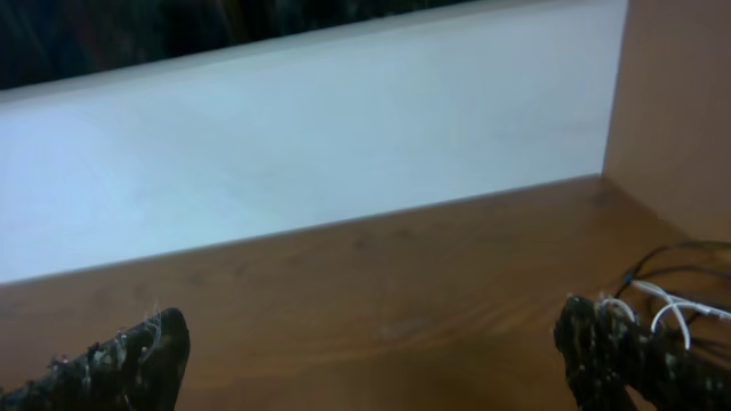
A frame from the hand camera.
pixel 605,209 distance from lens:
73 cm
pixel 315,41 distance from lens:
63 cm
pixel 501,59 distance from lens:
67 cm
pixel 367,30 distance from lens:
63 cm
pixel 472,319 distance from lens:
55 cm
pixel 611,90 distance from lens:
71 cm
